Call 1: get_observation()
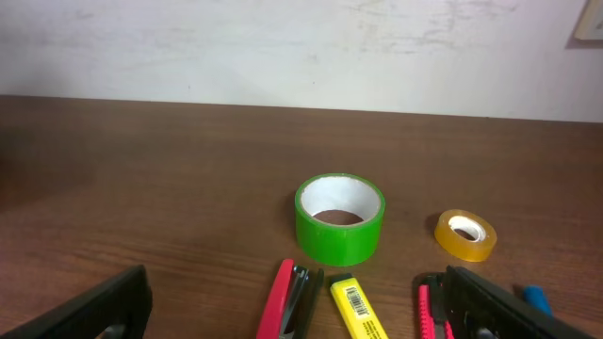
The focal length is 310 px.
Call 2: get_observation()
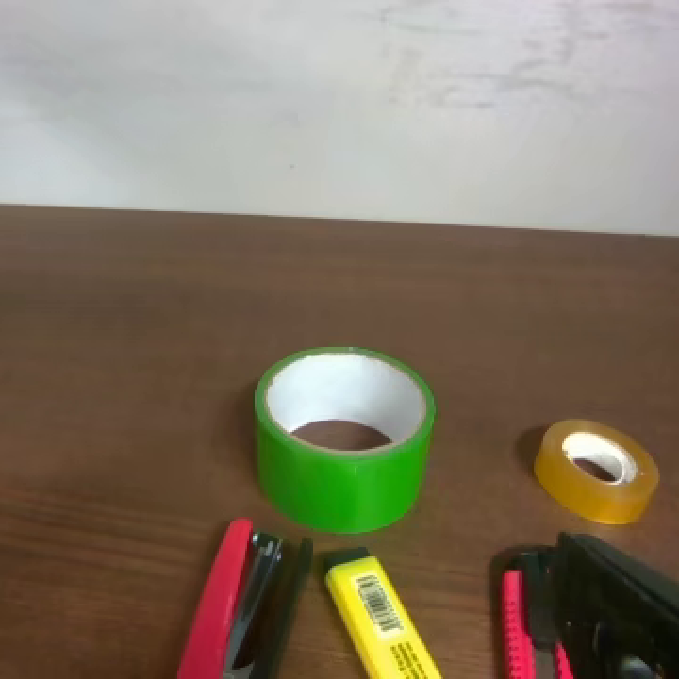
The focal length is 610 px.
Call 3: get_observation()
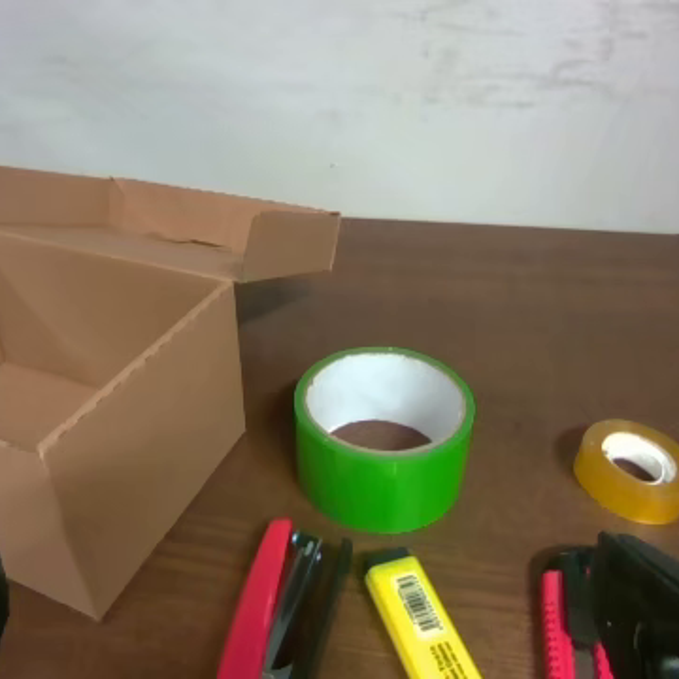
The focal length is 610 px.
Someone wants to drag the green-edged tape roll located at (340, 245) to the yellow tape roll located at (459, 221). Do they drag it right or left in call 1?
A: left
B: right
B: right

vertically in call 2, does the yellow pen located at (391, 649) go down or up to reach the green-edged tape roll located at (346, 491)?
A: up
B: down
A: up

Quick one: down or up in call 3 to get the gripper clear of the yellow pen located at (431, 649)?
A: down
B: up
B: up

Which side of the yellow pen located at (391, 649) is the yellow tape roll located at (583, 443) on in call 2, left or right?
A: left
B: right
B: right

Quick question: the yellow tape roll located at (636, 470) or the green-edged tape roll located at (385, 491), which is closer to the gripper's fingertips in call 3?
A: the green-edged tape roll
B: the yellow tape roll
A: the green-edged tape roll

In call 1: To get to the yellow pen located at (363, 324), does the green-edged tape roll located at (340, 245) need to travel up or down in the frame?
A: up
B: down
B: down

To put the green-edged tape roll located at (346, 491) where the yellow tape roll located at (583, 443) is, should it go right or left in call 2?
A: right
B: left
A: right

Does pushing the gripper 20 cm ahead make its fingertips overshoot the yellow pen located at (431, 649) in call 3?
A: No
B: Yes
B: Yes

